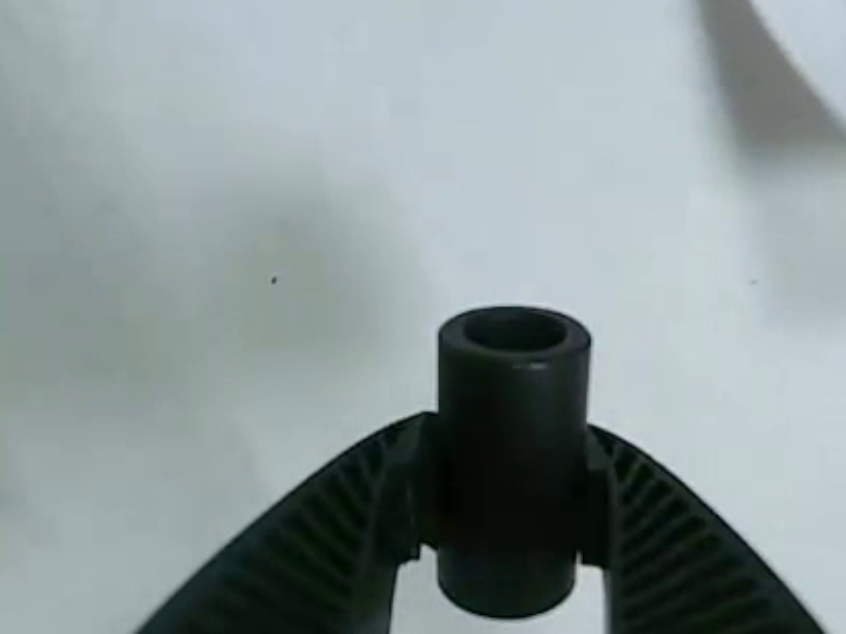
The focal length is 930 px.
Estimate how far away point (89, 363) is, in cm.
16.6
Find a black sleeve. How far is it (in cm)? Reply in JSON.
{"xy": [511, 375], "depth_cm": 11.7}
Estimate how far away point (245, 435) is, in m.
0.171
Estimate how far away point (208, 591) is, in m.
0.096
